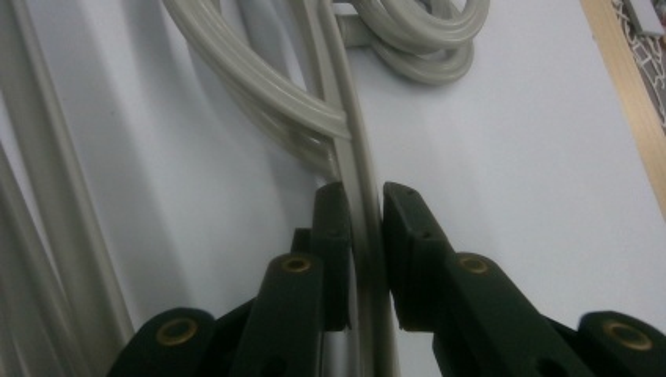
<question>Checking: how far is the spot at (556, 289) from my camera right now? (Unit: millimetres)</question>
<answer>approx. 165mm</answer>
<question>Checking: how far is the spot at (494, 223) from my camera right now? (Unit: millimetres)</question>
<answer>approx. 159mm</answer>
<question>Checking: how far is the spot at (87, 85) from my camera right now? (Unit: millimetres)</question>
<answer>approx. 108mm</answer>
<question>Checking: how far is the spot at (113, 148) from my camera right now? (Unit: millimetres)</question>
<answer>approx. 107mm</answer>
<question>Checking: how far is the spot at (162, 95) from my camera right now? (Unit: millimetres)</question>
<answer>approx. 116mm</answer>
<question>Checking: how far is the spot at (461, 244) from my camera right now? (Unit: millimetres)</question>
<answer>approx. 149mm</answer>
